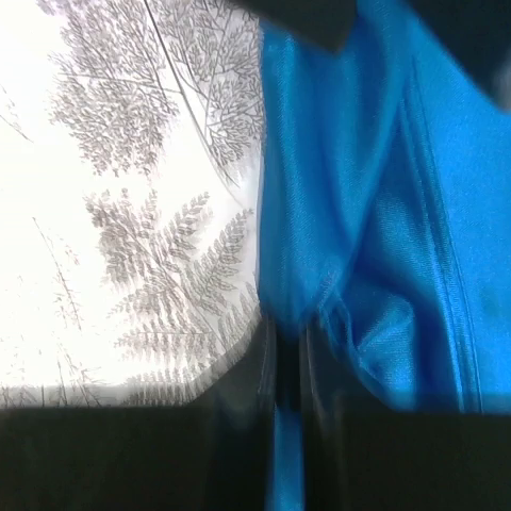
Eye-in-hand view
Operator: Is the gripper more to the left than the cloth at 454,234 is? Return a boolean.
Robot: True
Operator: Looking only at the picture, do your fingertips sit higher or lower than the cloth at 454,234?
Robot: Lower
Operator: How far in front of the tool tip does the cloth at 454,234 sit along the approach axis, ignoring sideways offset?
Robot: 16 millimeters
